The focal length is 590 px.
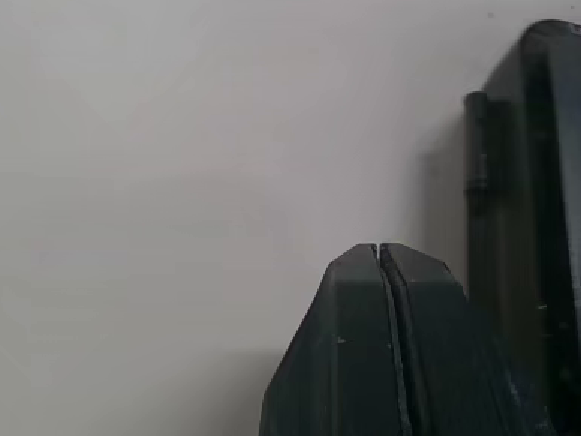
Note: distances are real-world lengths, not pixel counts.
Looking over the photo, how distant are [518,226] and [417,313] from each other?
0.175 feet

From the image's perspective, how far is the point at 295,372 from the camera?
65mm

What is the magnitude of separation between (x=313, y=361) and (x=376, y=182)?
7.2 cm

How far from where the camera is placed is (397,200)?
0.424 feet

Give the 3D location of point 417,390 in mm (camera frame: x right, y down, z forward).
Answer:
(13, 17, 59)

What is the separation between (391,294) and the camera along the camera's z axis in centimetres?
7.1

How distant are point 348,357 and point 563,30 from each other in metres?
0.12

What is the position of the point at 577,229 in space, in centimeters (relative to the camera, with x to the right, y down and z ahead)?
(5.2, 0.2, 10.5)

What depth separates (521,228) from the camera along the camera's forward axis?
110mm

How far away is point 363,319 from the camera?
0.220ft

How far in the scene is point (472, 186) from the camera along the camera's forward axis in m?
0.13

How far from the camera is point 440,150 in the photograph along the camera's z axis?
0.14m

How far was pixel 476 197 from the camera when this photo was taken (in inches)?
4.90

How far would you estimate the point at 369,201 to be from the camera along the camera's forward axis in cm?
12.7

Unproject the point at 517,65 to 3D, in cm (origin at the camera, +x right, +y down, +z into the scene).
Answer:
(5.4, -3.7, 13.9)
